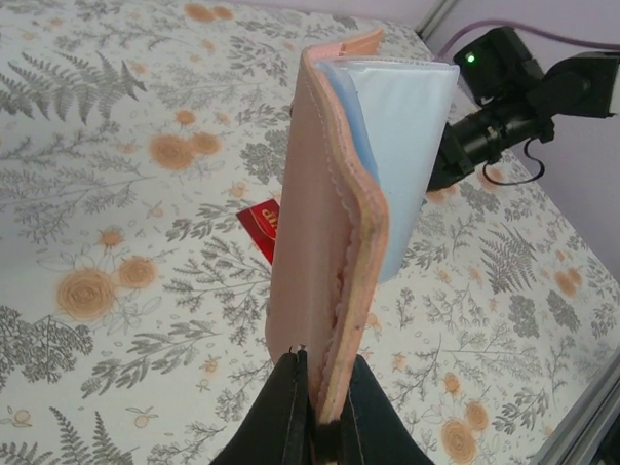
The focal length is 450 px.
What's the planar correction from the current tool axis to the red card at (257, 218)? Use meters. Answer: Go 0.066 m to the left and 0.123 m down.
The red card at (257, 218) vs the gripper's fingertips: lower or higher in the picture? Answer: In the picture, the red card at (257, 218) appears higher than the gripper's fingertips.
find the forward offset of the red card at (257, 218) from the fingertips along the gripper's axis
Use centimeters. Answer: About 34.3 cm.
